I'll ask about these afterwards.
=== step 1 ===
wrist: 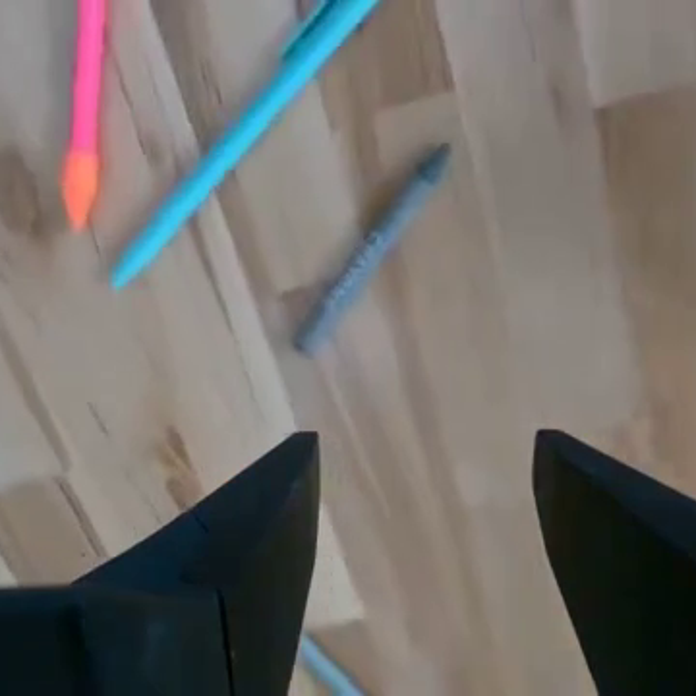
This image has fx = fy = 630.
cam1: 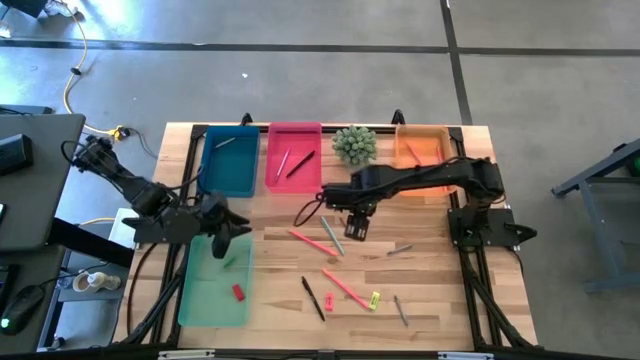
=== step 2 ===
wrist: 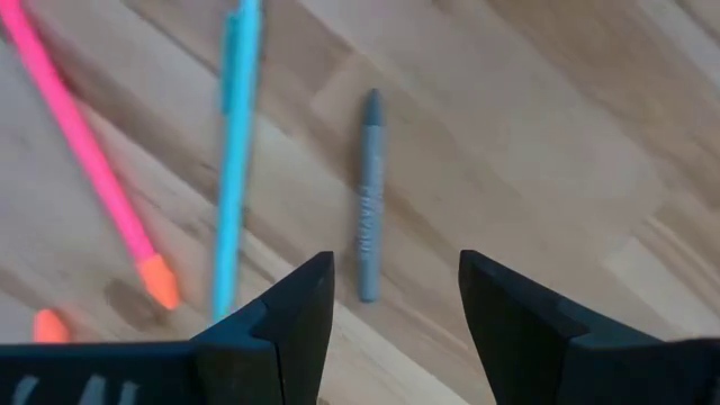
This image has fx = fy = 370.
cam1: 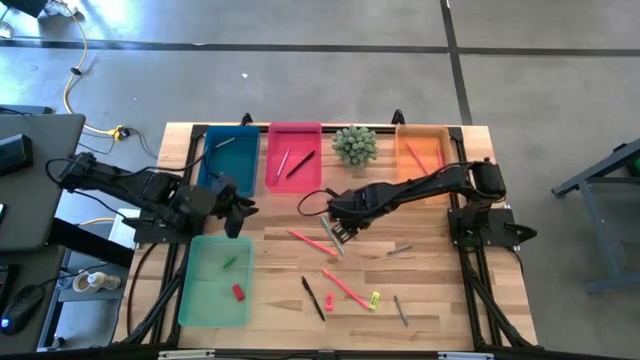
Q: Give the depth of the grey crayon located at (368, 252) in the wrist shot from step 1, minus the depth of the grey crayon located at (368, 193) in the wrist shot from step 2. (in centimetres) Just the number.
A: 7.0
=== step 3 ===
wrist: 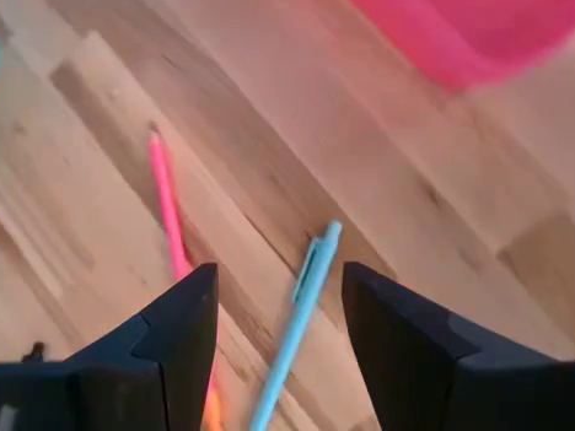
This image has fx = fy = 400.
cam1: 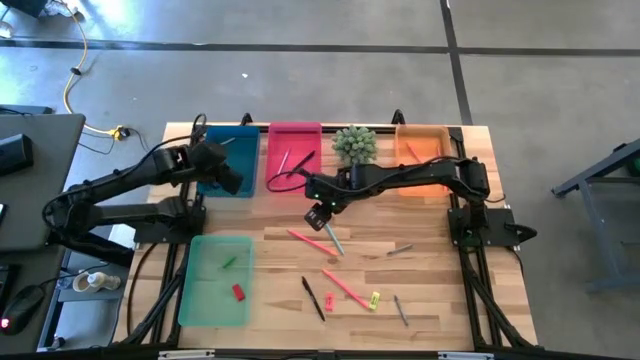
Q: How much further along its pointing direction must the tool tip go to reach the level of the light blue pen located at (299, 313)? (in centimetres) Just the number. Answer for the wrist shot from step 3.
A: 8.9
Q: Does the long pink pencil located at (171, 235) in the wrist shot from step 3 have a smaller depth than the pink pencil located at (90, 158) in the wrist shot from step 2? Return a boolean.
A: False
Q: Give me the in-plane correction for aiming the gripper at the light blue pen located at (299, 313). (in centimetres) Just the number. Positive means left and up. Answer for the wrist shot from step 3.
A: (-1.8, -7.4)
